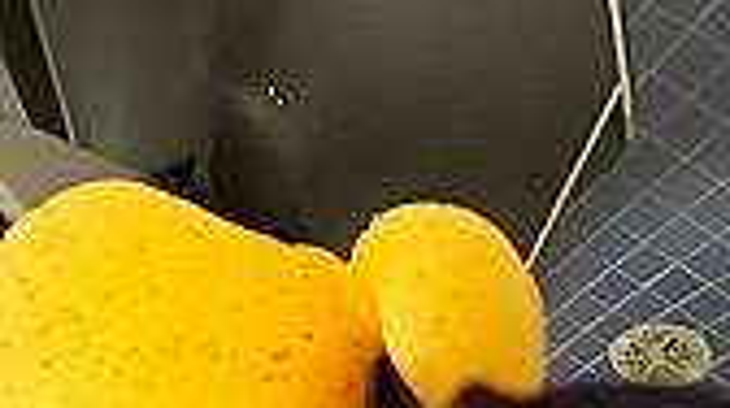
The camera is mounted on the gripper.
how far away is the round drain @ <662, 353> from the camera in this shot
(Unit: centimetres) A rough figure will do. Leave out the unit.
59

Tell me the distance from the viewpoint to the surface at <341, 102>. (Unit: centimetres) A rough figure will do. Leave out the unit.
23

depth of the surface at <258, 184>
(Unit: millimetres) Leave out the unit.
244

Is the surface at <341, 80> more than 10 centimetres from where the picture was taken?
Yes.

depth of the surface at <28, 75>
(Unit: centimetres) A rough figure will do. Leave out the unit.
32

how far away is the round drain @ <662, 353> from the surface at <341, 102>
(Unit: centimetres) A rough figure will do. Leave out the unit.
68

